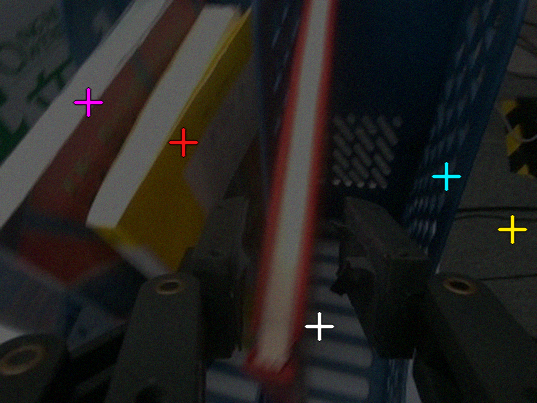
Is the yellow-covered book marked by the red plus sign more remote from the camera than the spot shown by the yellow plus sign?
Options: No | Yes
No
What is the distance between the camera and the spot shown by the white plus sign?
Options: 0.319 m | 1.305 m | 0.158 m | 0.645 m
0.319 m
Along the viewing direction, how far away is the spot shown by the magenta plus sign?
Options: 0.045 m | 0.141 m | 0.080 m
0.141 m
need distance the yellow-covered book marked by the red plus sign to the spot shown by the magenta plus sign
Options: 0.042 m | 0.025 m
0.042 m
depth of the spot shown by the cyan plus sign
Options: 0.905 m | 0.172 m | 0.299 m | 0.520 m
0.172 m
